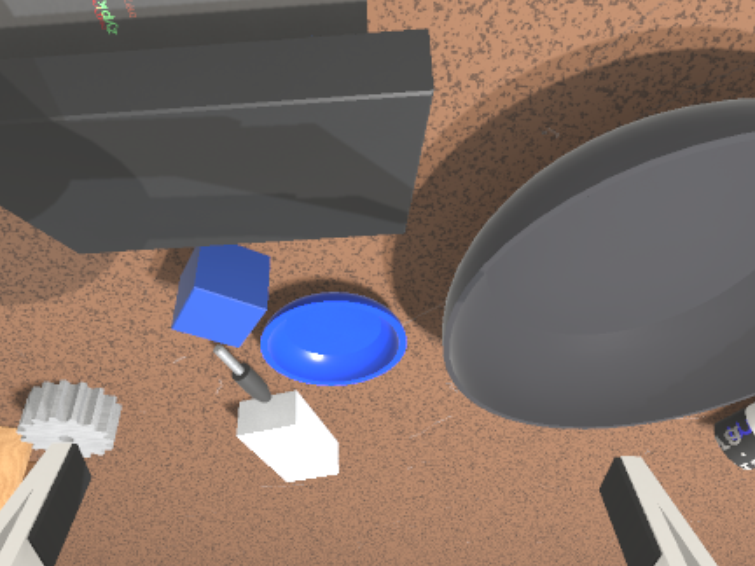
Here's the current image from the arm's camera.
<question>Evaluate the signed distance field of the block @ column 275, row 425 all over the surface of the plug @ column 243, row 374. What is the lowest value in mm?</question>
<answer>About 6mm</answer>
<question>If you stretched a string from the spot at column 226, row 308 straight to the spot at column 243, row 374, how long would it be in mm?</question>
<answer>About 65mm</answer>
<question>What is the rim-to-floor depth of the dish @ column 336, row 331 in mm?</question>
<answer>About 9mm</answer>
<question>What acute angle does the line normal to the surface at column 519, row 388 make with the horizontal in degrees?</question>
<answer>About 21 degrees</answer>
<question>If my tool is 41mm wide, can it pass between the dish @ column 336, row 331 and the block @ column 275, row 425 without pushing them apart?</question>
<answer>No</answer>
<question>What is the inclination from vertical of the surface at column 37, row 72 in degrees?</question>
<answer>About 27 degrees</answer>
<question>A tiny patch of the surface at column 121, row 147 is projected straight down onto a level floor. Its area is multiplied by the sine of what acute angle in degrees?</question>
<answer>About 63 degrees</answer>
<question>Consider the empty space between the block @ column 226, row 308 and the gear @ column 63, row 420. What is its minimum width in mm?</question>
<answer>About 86mm</answer>
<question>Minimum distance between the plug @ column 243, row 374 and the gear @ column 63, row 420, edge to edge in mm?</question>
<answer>About 59mm</answer>
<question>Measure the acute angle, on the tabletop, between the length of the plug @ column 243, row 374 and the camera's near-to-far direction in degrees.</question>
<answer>About 15 degrees</answer>
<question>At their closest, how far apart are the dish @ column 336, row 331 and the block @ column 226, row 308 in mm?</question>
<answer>About 9mm</answer>
